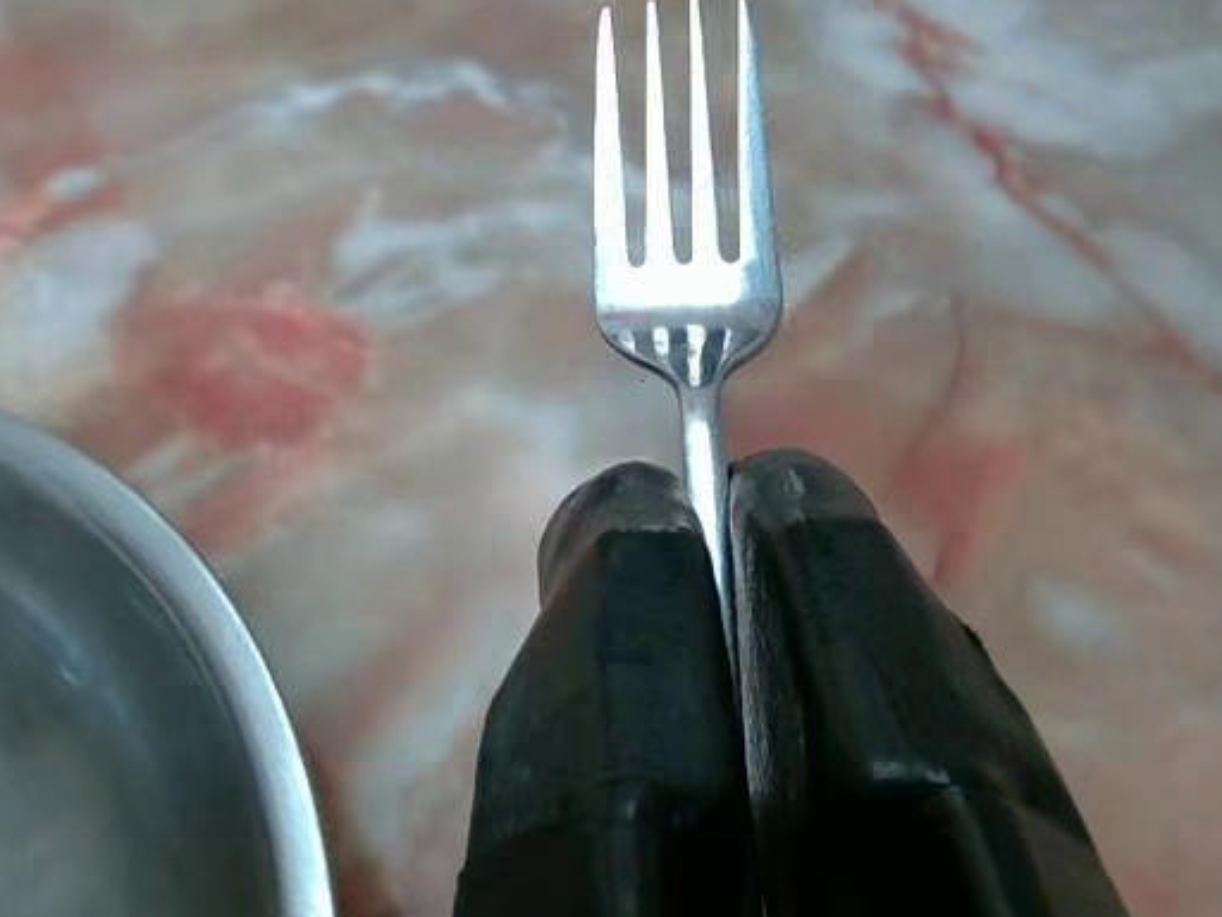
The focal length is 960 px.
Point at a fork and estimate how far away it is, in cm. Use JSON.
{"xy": [686, 285], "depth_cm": 12.3}
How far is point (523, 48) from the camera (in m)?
0.255
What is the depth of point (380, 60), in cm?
25.2
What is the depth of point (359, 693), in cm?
13.9
